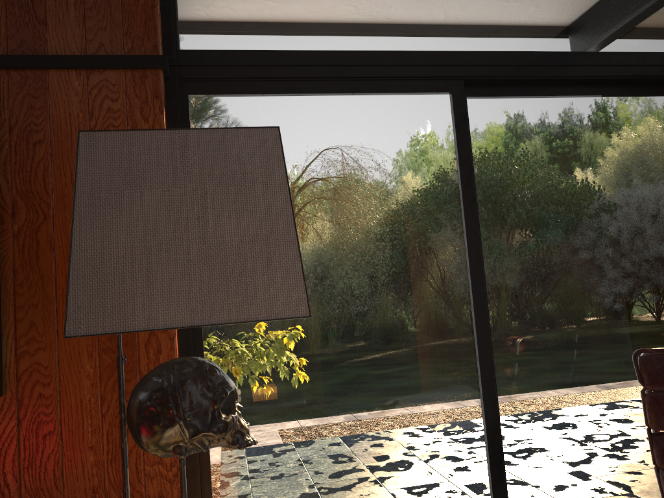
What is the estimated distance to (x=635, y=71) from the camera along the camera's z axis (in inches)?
92.3

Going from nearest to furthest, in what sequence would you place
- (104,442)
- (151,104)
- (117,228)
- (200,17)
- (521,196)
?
(117,228) → (104,442) → (151,104) → (200,17) → (521,196)

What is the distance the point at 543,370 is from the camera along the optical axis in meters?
2.20

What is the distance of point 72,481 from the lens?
1.75 m

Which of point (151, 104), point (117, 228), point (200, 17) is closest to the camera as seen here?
point (117, 228)

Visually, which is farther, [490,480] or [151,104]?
[490,480]

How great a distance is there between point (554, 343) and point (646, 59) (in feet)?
4.04

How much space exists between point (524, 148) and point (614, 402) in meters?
1.06

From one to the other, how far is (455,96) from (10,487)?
199 centimetres

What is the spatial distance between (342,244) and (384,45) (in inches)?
30.7

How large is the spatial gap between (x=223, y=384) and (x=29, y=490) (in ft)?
4.09

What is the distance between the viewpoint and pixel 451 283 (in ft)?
6.96

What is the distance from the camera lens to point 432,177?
2.15 metres

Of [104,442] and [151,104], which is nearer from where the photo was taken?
[104,442]

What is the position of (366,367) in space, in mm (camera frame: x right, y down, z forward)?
(123, 420, 2031)

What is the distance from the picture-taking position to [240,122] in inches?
80.3

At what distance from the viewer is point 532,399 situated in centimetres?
218

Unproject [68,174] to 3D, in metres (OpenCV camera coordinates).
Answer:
(-0.84, -0.24, 1.84)

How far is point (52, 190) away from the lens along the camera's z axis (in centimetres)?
183

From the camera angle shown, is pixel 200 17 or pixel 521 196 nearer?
pixel 200 17

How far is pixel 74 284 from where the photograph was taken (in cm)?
74

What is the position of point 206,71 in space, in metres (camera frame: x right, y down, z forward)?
(-0.44, -0.62, 2.02)

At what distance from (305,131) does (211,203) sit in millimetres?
1344
